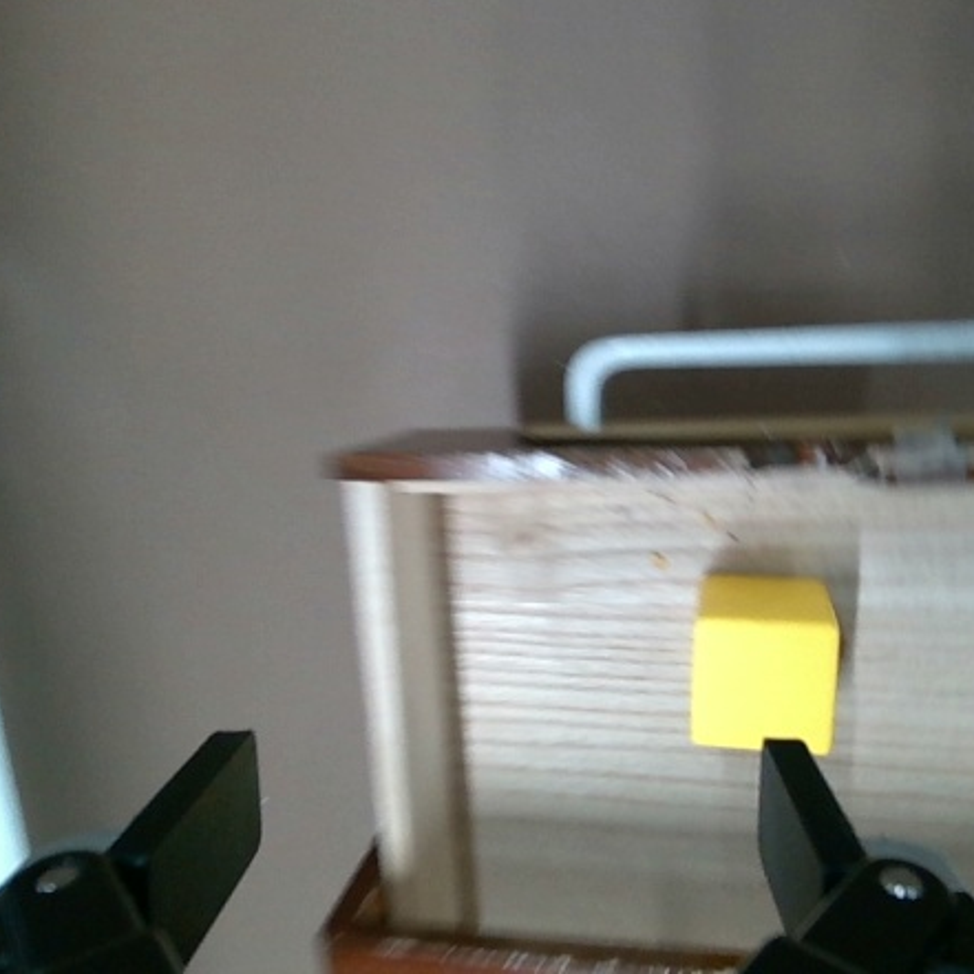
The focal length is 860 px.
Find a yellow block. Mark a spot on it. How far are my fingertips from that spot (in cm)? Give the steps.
Where the fingertips would meet: pixel (518, 758), depth ≈ 16.4 cm
Yellow block: pixel (769, 630), depth ≈ 29.7 cm
Forward = object depth - fingertip depth = 29.7 - 16.4 = 13.3 cm
Right of the fingertips ≈ 7.8 cm
Down from the fingertips ≈ 0.4 cm
Total distance = √(forward² + right² + down²) = √(13.3² + 7.8² + 0.4²) = 15.4 cm
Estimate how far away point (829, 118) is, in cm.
39.7
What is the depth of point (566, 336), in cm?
44.4
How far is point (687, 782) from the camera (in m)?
0.36
